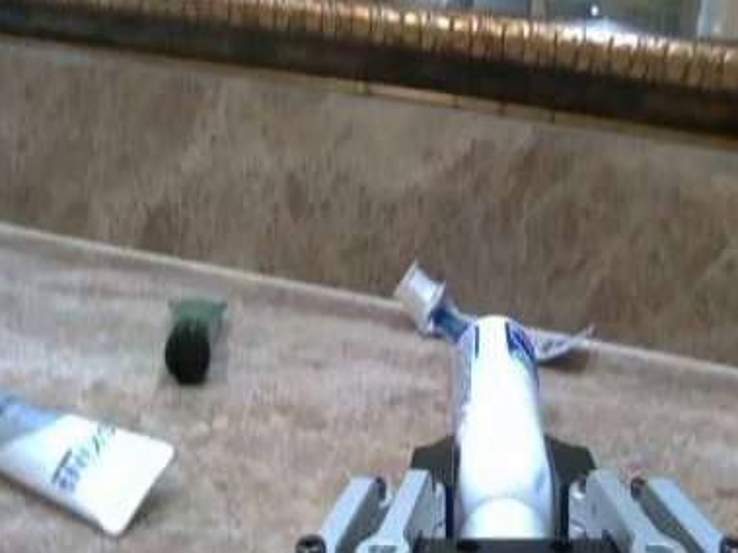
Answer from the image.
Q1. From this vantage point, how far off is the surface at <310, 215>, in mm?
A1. 535 mm.

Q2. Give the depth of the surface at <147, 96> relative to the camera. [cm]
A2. Around 56.7 cm.

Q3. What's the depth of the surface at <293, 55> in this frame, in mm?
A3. 520 mm or so.

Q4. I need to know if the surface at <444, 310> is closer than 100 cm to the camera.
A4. Yes

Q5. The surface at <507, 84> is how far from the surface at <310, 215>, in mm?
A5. I'd say 179 mm.

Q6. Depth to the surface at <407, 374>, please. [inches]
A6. The depth is 16.0 in.

